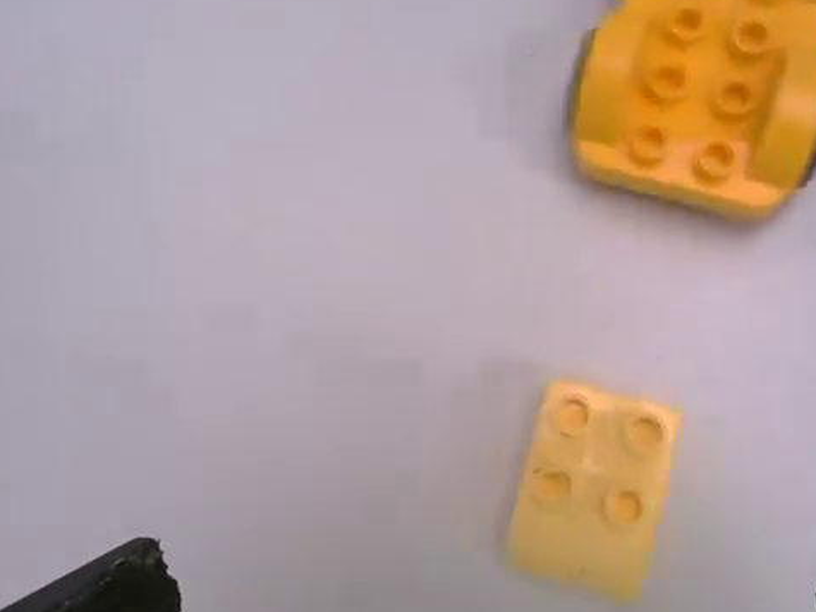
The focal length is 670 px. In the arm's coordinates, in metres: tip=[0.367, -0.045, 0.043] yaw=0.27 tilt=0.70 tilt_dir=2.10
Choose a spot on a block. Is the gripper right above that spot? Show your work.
Block: pixel (593, 489)
Where the gripper would land: (550, 545)
Gap right in the picture ≈ 0.011 m
Gap up in the picture ≈ 0.013 m
Picture right, in the arm's axes = (cos(yaw), sin(yaw)) = (cos(0.27), sin(0.27)) = (0.964, 0.267)
Picture up, in the arm's axes = (-sin(yaw), cos(yaw)) = (-0.267, 0.964)
Move = gap right * picture right + gap up * picture up = 0.011 * (0.964, 0.267) + 0.013 * (-0.267, 0.964) = (0.007, 0.015) m
Goal = tip + move = (0.367, -0.045) + (0.007, 0.015) = (0.374, -0.030) m
Length of the move = sqrt(0.007^2 + 0.015^2) = 0.017 m
Lined up (within 0.02 m)? 0.017 < 0.02, so yes
